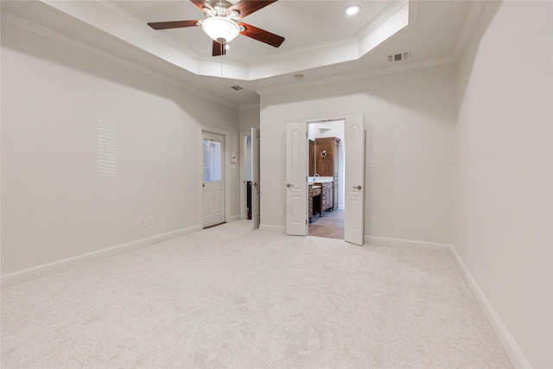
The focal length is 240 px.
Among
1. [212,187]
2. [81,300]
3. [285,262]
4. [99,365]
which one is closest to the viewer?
[99,365]

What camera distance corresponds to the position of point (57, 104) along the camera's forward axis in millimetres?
2869

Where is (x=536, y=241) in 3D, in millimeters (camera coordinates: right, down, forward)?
(1366, 300, 1285)

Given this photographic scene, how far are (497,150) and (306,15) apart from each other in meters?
2.47

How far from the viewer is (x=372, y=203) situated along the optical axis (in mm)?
3953

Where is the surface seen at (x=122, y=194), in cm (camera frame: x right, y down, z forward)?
(-225, 15, 356)

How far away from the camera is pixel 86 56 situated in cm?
312

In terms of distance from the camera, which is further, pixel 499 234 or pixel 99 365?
pixel 499 234

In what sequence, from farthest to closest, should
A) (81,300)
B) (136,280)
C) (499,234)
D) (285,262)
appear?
(285,262)
(136,280)
(81,300)
(499,234)

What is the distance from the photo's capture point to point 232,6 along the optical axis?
2.18 meters

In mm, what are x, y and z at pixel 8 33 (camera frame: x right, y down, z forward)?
(-2743, -1546, 2498)

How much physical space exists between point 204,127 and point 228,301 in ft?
12.3

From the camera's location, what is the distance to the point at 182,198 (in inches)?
180

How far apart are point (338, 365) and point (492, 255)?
57.8 inches

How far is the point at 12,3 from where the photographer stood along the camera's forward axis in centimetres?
232

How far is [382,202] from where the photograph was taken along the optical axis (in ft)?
12.8

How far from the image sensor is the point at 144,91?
387 cm

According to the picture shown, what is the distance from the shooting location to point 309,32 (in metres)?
3.34

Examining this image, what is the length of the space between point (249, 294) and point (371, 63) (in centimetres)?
353

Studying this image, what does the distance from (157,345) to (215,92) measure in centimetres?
443

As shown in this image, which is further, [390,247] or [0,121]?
[390,247]

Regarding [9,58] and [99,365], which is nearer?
[99,365]

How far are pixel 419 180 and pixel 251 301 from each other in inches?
118
